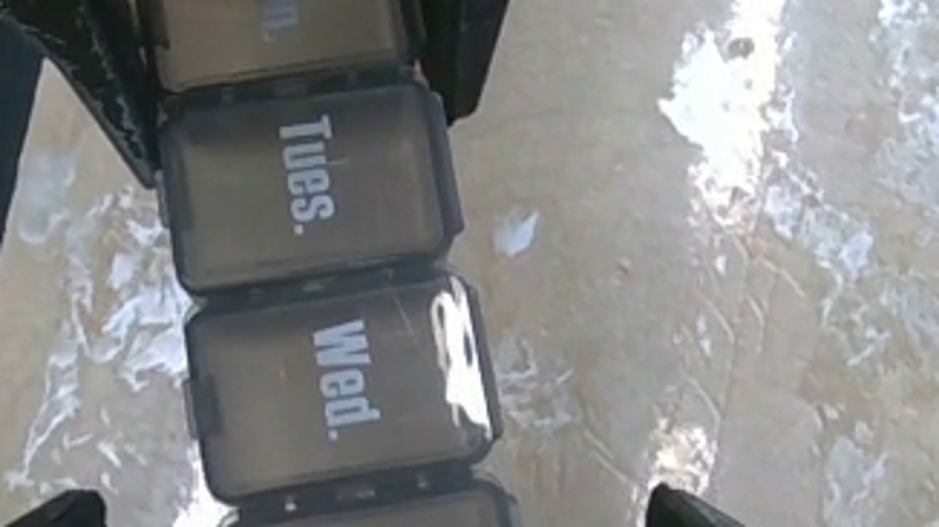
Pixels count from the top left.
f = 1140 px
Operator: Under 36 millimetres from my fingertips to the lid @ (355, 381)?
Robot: yep
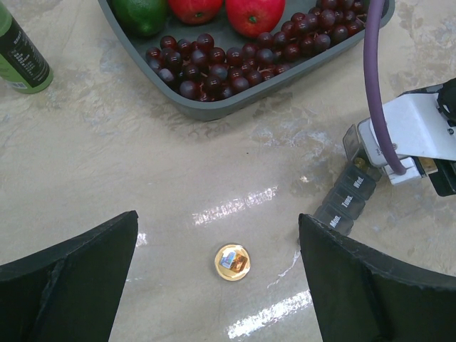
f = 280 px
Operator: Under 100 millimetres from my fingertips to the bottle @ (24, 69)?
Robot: nope
